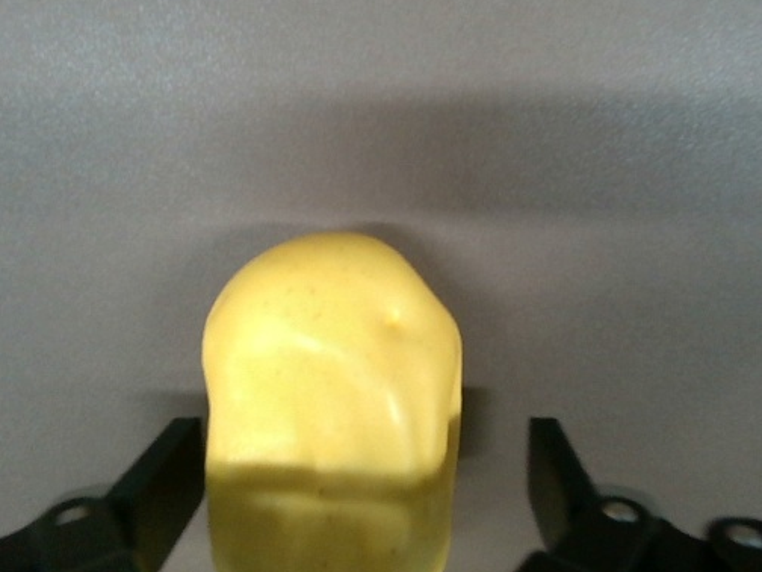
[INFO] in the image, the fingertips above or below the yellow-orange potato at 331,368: below
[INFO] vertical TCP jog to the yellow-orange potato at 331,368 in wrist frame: 4.0 cm up
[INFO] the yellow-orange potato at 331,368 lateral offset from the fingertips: 0.4 cm left
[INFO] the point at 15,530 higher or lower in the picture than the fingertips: lower
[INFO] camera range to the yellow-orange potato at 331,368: 11.9 cm
